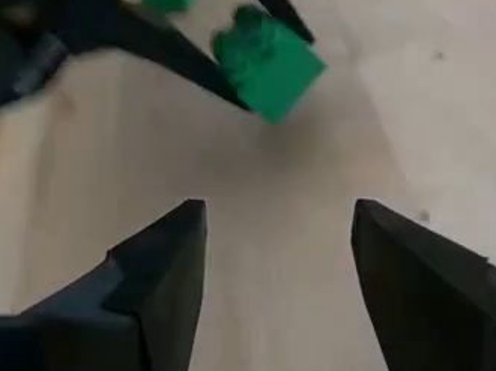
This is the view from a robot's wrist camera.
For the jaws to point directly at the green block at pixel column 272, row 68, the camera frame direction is up.
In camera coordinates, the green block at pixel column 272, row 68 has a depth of 0.186 m.
